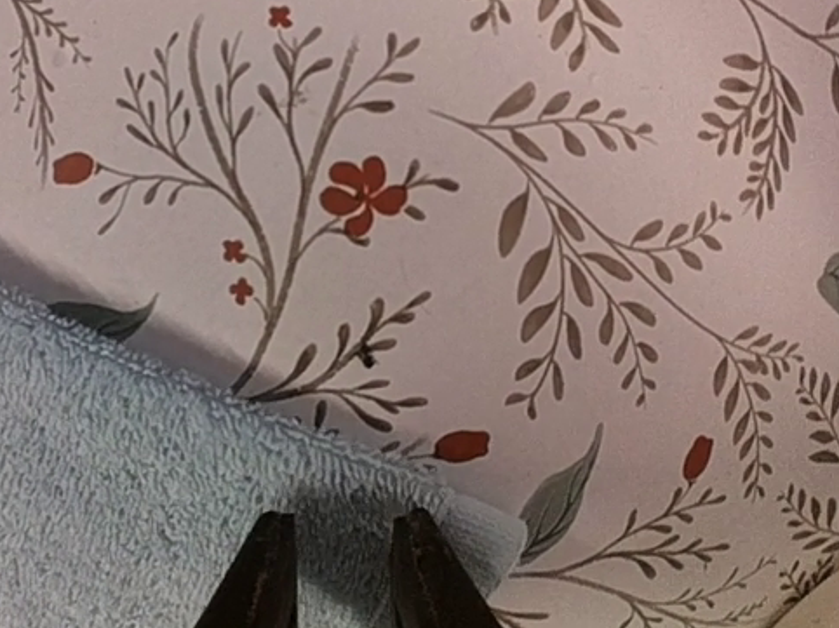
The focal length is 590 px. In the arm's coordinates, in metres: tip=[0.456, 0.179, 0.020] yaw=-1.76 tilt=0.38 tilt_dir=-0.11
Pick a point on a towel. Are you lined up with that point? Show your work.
Towel: pixel (2, 479)
Spot straight below the gripper: (343, 525)
Offset right in the picture ~ -0.066 m
Offset up in the picture ~ 0.006 m
Picture right, in the arm's axes = (cos(yaw), sin(yaw)) = (cos(-1.76), sin(-1.76)) = (-0.188, -0.982)
Picture up, in the arm's axes = (-sin(yaw), cos(yaw)) = (0.982, -0.188)
Move = offset right * picture right + offset up * picture up = -0.066 * (-0.188, -0.982) + 0.006 * (0.982, -0.188) = (0.018, 0.064) m
Goal = tip + move = (0.456, 0.179) + (0.018, 0.064) = (0.474, 0.243) m
Length of the move = sqrt(0.018**2 + 0.064**2) = 0.066 m
Lined up (within 0.02 m)? 0.066 >= 0.02, so no
